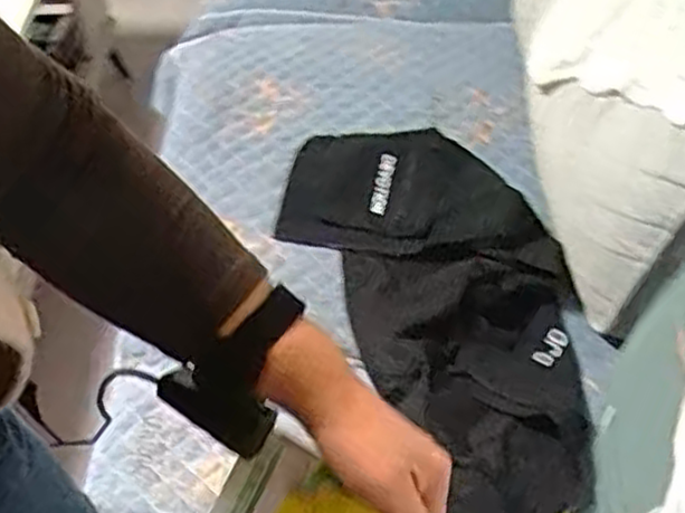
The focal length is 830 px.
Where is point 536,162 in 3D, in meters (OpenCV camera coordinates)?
(0.274, -0.132, 1.164)

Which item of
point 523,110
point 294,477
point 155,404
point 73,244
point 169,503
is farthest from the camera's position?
point 523,110

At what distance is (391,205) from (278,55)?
36.6 cm

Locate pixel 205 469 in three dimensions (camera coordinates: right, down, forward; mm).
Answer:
(-156, 243, 939)

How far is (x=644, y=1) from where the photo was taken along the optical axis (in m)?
1.022

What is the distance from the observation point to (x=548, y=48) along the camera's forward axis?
124.1cm

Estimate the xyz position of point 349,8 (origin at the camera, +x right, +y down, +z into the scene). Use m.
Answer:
(0.012, -0.457, 1.522)

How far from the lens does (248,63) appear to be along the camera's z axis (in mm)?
1392

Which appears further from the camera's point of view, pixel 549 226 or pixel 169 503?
pixel 549 226

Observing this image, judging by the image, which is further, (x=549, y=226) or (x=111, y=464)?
(x=549, y=226)

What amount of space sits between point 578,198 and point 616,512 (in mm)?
388

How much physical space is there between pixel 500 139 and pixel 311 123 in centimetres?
29.5

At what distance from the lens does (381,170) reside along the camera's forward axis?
3.904 feet

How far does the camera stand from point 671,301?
93.5 cm

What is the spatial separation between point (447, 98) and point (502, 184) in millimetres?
229

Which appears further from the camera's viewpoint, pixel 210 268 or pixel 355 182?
pixel 355 182

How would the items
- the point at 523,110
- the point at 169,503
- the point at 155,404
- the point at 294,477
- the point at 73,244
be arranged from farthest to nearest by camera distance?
the point at 523,110 > the point at 155,404 > the point at 169,503 > the point at 294,477 > the point at 73,244

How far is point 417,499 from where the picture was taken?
0.443 meters

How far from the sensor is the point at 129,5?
2001 mm

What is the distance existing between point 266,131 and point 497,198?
38.6cm

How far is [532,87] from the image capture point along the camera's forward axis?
116.1 centimetres

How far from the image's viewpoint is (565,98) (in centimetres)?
109.0

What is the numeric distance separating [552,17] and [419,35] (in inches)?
10.13
